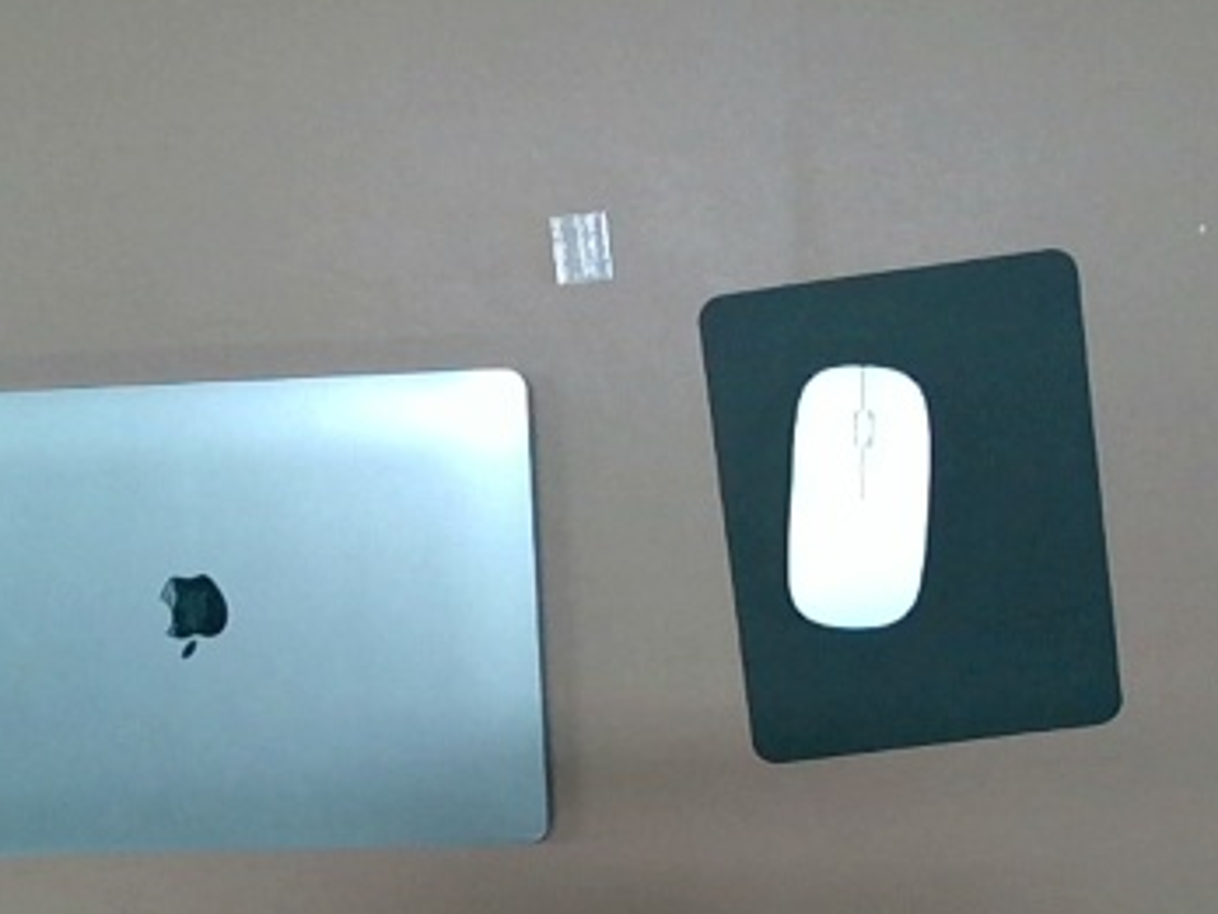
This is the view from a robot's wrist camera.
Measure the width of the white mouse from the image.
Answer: Roughly 6.1 cm.
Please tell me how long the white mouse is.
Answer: Roughly 11.4 cm.
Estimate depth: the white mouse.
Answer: Roughly 58.9 cm.
